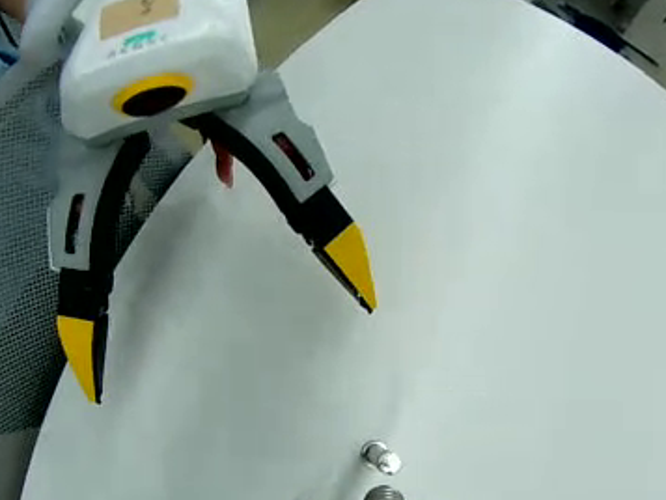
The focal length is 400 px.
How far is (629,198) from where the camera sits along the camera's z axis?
0.31 metres

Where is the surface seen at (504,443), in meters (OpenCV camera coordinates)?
(0.114, 0.127, 0.221)

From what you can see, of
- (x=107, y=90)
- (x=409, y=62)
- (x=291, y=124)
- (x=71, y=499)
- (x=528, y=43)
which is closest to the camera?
(x=107, y=90)

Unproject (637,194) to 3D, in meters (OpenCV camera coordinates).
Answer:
(0.308, -0.074, 0.317)

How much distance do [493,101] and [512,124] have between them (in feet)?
0.10

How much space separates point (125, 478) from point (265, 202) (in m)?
0.22

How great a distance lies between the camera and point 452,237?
284mm

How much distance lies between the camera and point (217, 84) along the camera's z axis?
12.8 centimetres

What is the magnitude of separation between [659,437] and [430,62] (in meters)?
0.42

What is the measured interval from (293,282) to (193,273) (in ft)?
0.24

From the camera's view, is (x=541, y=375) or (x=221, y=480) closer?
(x=221, y=480)

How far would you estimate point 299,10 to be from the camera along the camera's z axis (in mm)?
1617

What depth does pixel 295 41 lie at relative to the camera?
4.918ft

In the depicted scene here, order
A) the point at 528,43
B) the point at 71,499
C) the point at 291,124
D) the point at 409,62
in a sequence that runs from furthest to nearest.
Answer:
the point at 528,43
the point at 409,62
the point at 71,499
the point at 291,124

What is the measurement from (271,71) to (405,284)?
0.545ft

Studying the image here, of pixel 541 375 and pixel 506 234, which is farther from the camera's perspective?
pixel 506 234

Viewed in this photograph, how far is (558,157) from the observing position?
327mm

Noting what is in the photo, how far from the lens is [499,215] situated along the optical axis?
0.29m

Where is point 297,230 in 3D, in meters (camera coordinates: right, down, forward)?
(-0.017, -0.010, 0.191)

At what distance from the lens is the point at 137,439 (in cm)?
21.9

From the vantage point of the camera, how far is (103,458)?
21.2 centimetres

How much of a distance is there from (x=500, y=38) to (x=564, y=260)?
0.31 m
